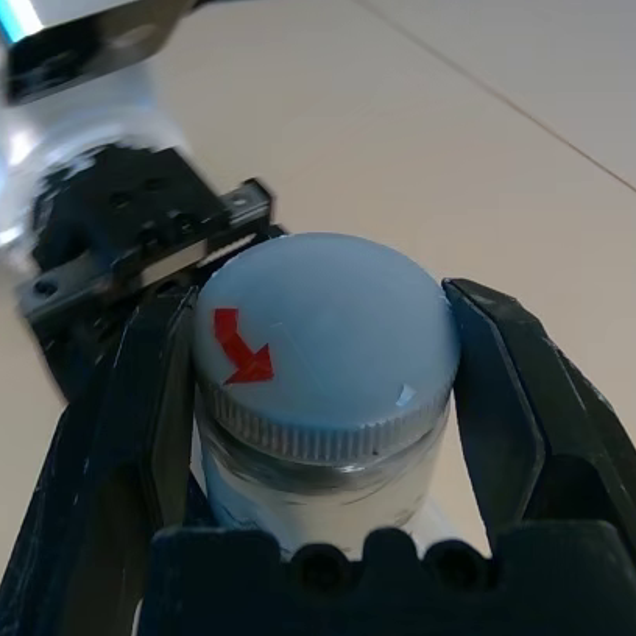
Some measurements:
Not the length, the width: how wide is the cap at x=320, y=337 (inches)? 1.9 in
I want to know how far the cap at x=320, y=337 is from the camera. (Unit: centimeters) 11.2 cm
